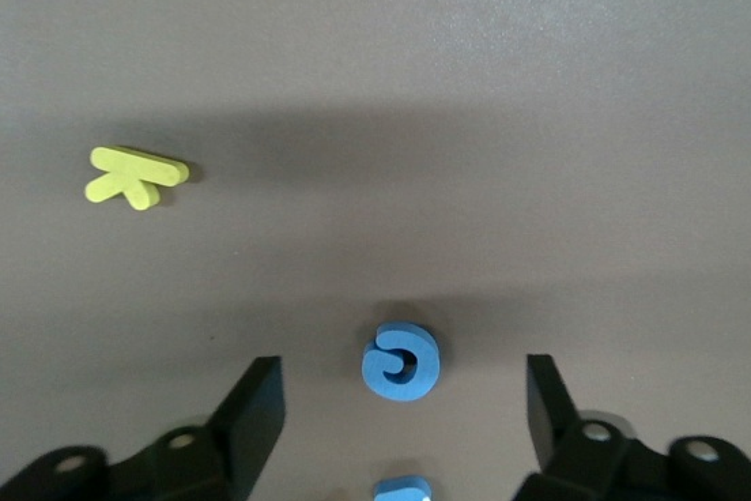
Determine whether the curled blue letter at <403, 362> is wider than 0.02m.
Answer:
Yes
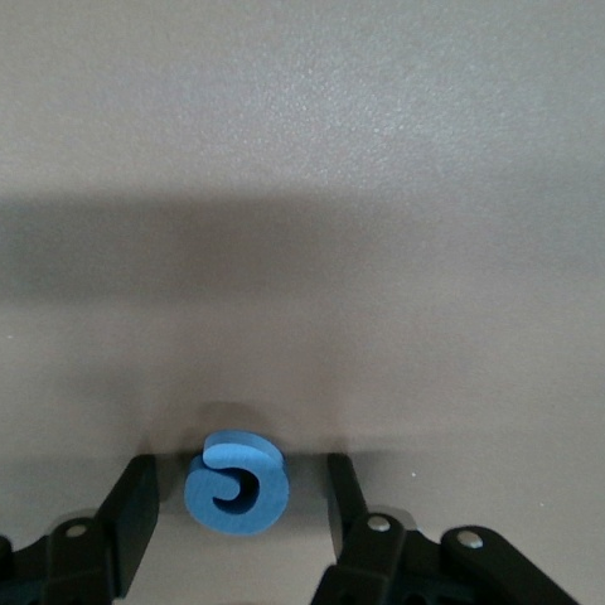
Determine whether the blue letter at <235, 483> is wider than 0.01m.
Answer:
Yes
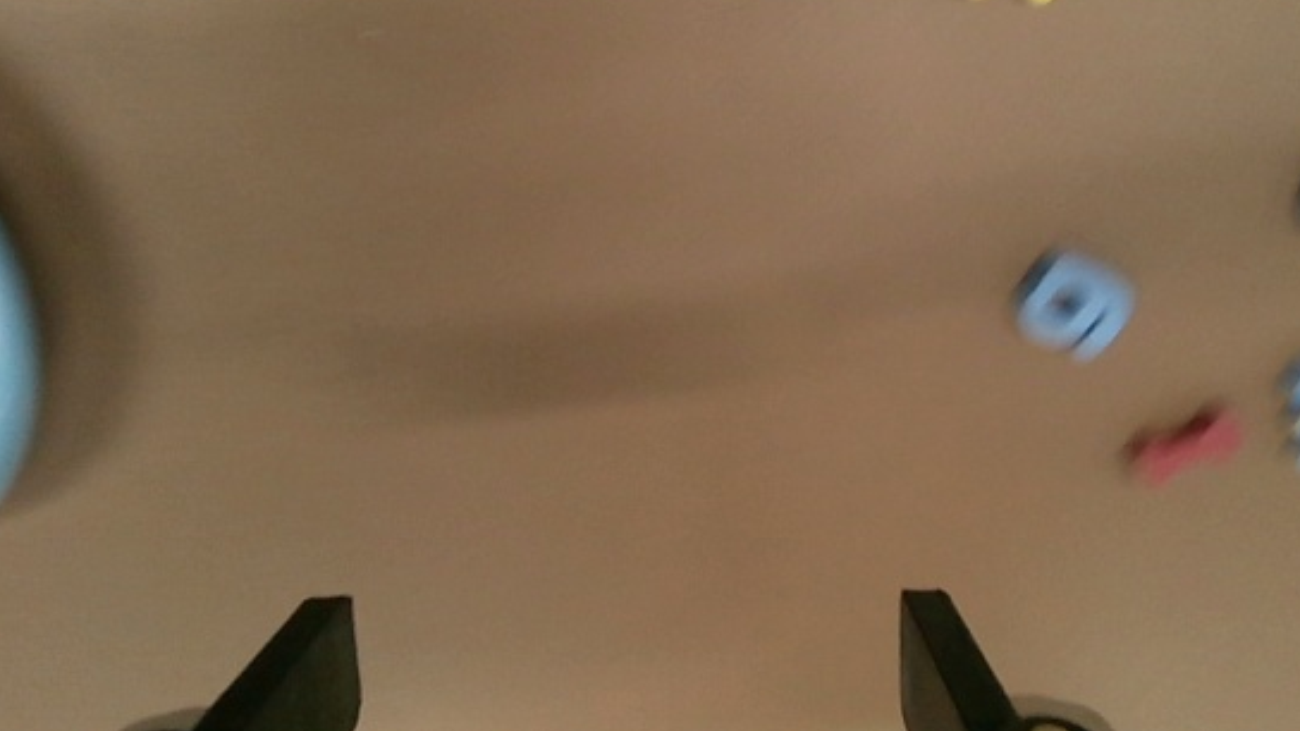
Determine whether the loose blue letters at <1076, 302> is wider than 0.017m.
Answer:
Yes
